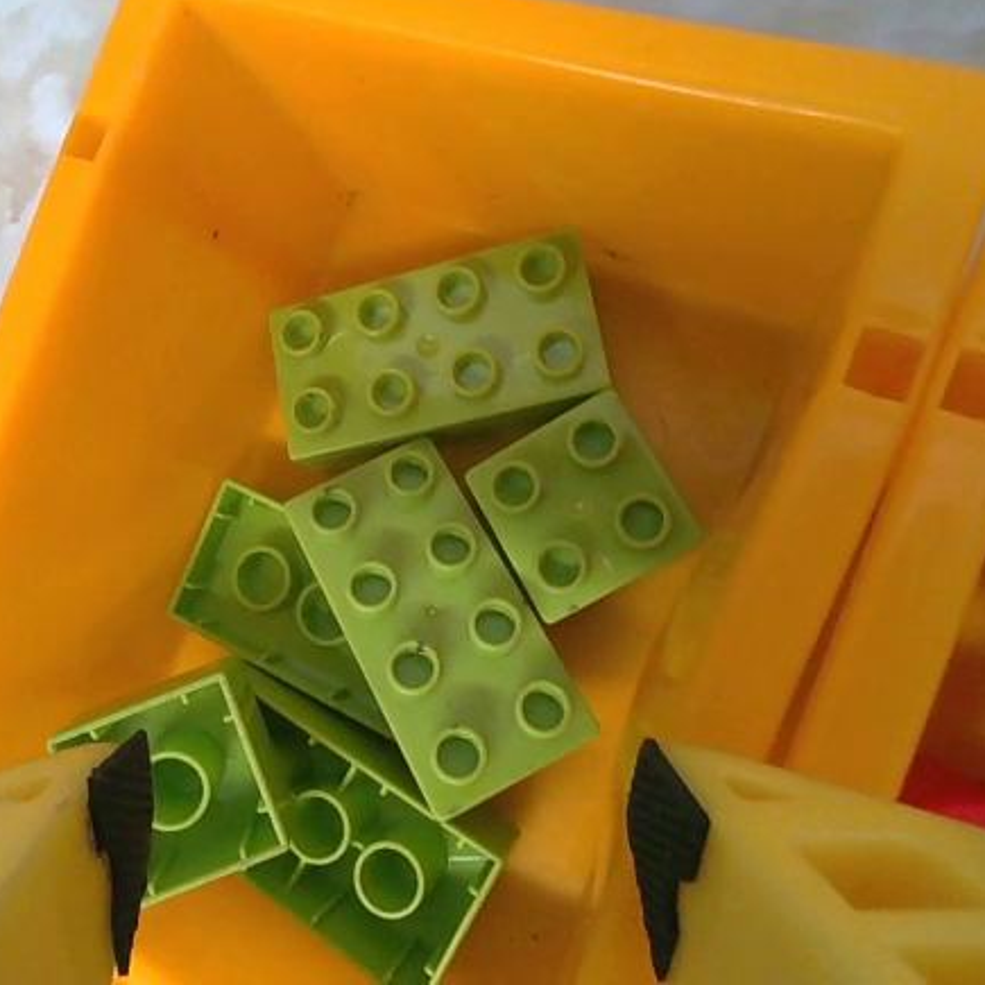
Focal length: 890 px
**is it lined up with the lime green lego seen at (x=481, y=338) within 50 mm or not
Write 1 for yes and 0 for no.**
1

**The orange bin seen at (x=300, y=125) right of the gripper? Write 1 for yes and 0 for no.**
0

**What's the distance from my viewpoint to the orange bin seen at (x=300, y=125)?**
167 mm

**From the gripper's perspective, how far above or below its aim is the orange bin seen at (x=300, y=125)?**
55 mm up

